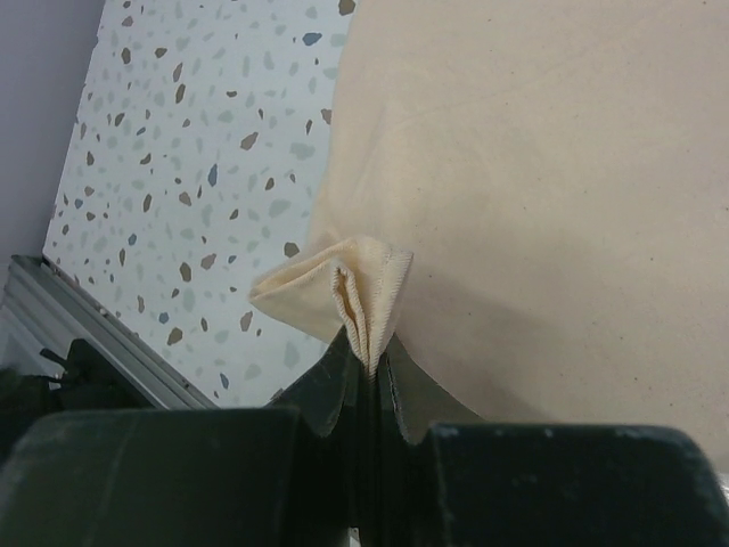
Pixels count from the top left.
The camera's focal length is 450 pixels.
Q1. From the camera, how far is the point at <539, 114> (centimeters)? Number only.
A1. 28.0

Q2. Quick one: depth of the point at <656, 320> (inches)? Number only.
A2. 9.7

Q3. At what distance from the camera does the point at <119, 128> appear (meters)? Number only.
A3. 0.503

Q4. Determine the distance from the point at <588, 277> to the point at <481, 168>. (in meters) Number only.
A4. 0.097

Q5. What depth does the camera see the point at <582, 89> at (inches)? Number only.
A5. 10.4

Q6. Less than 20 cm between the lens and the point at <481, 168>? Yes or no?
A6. no

